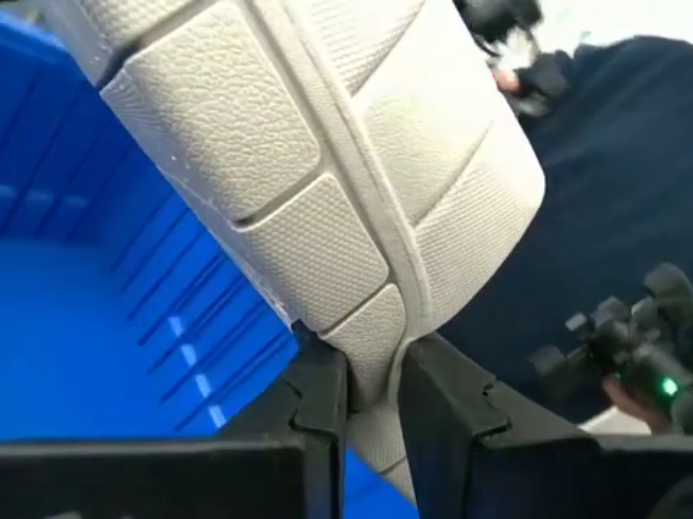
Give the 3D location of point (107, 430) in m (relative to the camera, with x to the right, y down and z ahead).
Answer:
(-0.199, 0.142, 0.381)

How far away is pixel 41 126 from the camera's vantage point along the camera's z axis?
1.180 feet

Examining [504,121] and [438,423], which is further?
[504,121]

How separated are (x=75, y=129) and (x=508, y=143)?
15.36 inches

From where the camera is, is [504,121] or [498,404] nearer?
[498,404]

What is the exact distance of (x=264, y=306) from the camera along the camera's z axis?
38.5 cm

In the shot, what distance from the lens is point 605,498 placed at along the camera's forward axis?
0.122 feet

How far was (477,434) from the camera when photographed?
6.0 cm

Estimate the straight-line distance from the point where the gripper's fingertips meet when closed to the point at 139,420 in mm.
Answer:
373

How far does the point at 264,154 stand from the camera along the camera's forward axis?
76 mm

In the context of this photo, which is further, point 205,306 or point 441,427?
point 205,306

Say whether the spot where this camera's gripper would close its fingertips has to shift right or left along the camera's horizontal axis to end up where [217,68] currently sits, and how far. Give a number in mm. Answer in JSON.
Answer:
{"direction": "left", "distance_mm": 27}

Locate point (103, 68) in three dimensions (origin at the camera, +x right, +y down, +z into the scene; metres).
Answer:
(-0.038, -0.030, 0.071)

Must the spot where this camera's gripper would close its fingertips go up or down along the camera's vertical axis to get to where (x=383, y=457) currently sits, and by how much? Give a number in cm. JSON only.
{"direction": "down", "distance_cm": 2.4}

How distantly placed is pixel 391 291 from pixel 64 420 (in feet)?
1.233

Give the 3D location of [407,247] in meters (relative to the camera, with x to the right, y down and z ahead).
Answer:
(0.011, -0.002, 0.088)

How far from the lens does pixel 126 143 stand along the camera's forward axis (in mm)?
420

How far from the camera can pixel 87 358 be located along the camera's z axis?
40.6 cm

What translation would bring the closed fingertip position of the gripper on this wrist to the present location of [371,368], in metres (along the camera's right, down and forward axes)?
(-0.003, 0.002, -0.014)

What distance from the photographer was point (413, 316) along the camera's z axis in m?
0.095

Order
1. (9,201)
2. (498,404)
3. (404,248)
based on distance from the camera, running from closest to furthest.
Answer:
(498,404), (404,248), (9,201)

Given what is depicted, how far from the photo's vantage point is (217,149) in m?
0.073

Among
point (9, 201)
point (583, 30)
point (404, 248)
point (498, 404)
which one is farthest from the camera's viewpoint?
point (583, 30)

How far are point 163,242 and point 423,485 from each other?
415 millimetres

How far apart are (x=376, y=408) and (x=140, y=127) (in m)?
0.072

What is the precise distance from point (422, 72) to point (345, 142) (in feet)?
0.067
